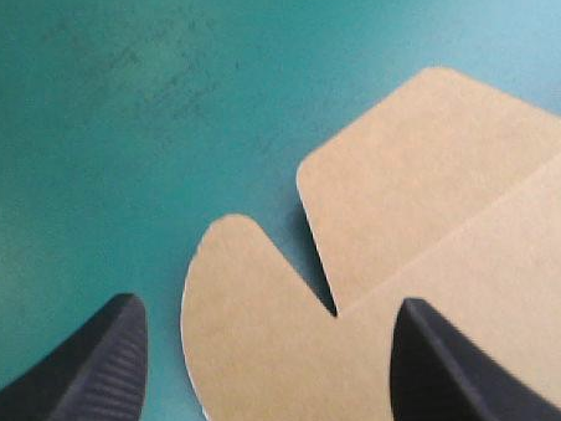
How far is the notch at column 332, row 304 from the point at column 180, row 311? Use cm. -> 9.9 cm
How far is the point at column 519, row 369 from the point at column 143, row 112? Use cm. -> 30.9 cm
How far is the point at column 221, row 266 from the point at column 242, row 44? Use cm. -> 19.4 cm
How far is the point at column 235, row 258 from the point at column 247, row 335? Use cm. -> 5.1 cm
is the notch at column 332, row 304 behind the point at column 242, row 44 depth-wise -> No
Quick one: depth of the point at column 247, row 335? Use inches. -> 15.1 in
